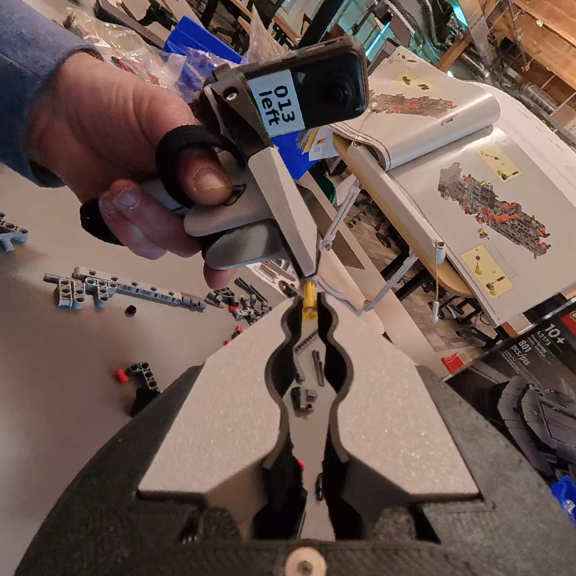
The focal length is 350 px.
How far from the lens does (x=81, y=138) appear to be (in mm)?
220

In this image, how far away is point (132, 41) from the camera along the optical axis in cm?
66.4

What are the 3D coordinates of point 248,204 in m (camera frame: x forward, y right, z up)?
(0.176, -0.018, 0.039)

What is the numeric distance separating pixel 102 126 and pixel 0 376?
156 millimetres

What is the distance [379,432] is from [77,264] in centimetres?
30.5

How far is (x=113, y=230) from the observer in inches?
8.61

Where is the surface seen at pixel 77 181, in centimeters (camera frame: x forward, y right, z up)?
(22.9, -12.5, 6.1)

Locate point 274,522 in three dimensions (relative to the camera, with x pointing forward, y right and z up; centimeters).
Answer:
(23.6, -0.9, -17.5)

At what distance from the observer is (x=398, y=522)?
0.172ft

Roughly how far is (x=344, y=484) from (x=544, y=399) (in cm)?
52.6

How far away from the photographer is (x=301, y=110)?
25.9cm

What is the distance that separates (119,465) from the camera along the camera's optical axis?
66mm

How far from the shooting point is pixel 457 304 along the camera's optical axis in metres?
4.171

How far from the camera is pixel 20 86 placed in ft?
0.698

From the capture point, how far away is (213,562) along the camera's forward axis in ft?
0.151
